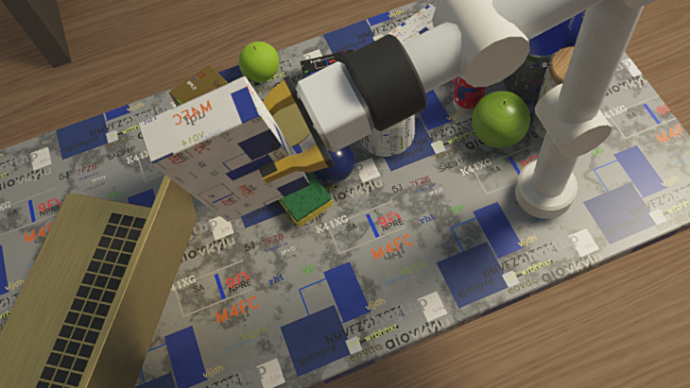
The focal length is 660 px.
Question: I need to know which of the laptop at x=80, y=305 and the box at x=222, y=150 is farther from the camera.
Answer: the laptop

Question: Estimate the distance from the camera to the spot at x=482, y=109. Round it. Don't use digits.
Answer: ninety-four centimetres

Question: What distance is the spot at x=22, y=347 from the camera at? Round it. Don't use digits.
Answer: ninety centimetres

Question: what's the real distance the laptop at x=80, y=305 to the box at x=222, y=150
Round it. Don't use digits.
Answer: fifty-one centimetres

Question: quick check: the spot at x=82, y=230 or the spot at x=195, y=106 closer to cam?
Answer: the spot at x=195, y=106

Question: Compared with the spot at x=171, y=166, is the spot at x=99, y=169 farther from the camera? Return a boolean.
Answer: true

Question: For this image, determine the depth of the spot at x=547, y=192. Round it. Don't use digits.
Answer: eighty-nine centimetres

